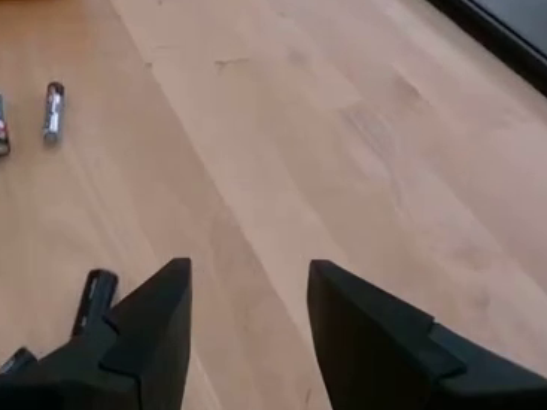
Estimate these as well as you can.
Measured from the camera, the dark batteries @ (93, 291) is 0.195 m away.
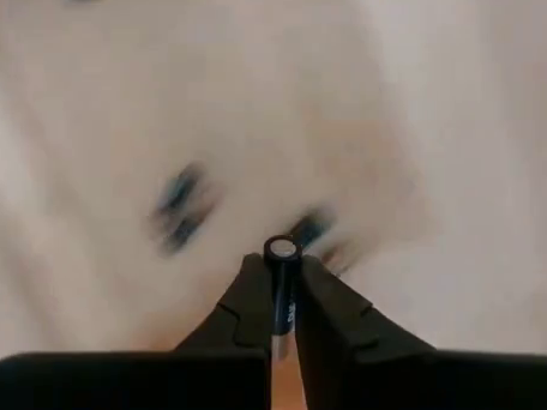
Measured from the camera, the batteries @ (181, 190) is 0.210 m away.
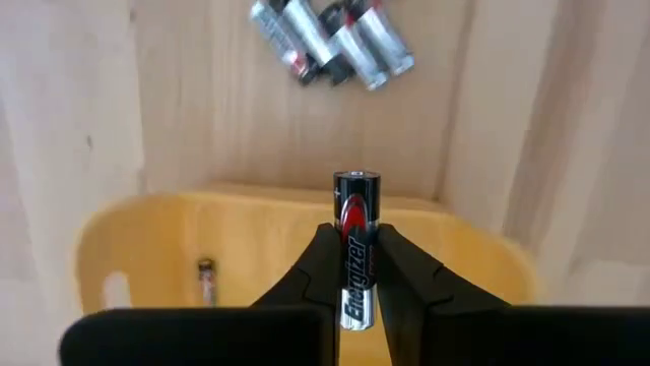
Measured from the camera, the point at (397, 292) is 0.075 m away.
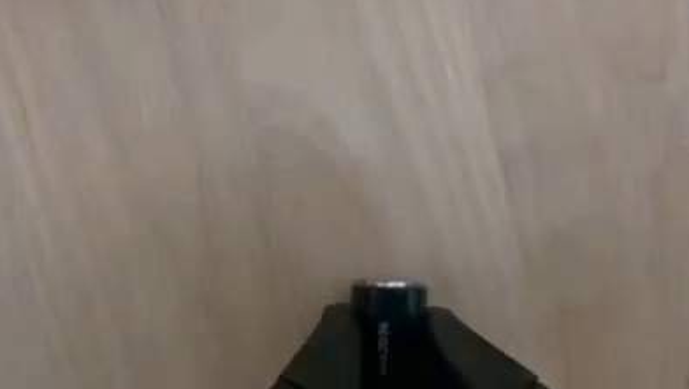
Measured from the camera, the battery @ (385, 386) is 0.094 m away.
